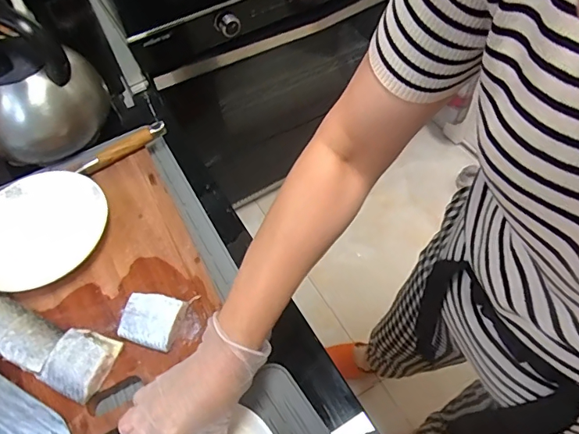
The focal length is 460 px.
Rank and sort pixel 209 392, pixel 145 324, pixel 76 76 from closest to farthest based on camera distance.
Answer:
pixel 209 392
pixel 145 324
pixel 76 76

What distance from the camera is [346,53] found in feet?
4.264

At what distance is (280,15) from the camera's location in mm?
1034

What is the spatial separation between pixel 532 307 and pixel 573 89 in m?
0.169

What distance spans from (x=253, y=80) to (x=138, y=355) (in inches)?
34.81

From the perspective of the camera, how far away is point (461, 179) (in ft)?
5.235

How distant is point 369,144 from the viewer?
399mm

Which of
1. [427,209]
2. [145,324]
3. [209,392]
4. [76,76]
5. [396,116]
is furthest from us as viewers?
[427,209]

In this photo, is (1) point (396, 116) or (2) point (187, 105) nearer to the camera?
(1) point (396, 116)

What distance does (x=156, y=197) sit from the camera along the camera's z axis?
0.653 meters

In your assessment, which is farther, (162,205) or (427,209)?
(427,209)

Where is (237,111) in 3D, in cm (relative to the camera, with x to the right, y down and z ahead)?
(-14.5, -29.2, 125.7)

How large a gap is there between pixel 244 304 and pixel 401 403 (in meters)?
1.043

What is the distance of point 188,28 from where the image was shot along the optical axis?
95.4 centimetres

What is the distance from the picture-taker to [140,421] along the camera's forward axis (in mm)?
422

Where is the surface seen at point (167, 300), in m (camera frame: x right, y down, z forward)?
(-0.144, 0.099, 0.538)

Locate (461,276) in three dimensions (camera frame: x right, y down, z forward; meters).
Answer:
(0.171, 0.059, 0.459)

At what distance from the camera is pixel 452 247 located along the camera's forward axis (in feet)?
1.613

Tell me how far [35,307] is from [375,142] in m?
0.462

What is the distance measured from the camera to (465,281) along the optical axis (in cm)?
45.7

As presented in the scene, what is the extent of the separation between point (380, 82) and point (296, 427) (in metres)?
0.372

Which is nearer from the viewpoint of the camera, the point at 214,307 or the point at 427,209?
the point at 214,307

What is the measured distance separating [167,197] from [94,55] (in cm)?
85.9
